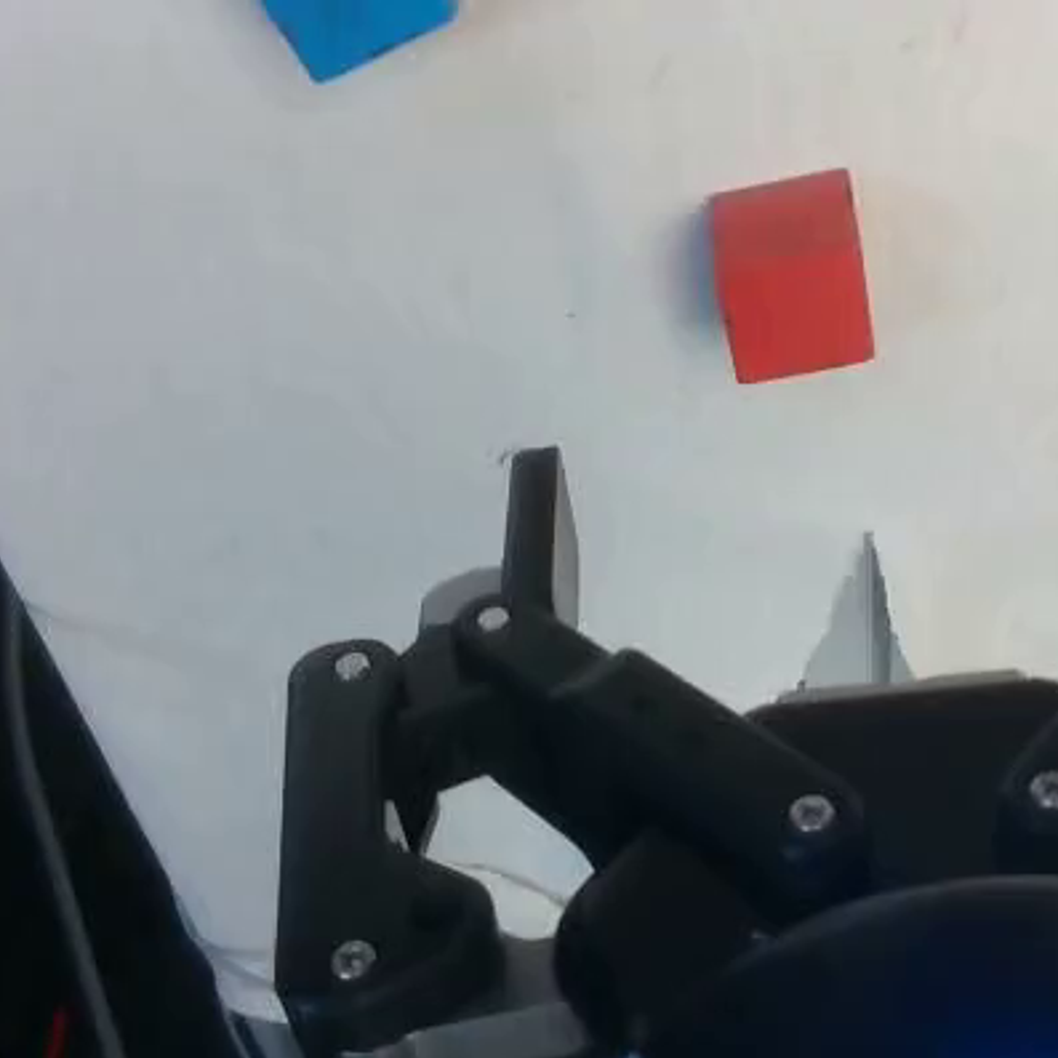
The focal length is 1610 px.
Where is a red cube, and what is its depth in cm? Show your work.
Position in the image: (795, 275)
Edge pixels: (775, 184), (805, 371)
Size in the image = sqrt((805 - 775)^2 + (371 - 184)^2) = 189 px
Actual size ≈ 6.4 cm
Depth = focal length * actual size / size in the image = 1610 * 6.4 / 189 = 54.5 cm
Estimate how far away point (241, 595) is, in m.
0.720
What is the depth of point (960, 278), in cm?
59.8
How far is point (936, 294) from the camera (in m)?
0.603
